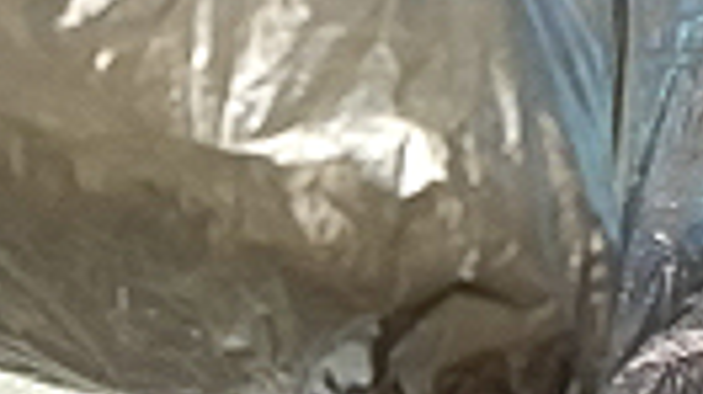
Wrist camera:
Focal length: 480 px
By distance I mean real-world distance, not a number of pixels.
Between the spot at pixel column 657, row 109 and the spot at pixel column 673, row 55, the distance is 0.016 m.
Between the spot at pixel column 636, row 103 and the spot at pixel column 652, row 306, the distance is 0.053 m.
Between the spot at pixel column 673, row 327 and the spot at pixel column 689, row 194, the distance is 0.038 m.
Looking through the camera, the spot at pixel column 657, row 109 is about 0.122 m away.
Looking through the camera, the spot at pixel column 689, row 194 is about 0.126 m away.
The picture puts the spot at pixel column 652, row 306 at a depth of 0.124 m.
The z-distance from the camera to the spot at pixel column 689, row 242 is 0.128 m.
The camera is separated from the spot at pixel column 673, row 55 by 0.125 m.
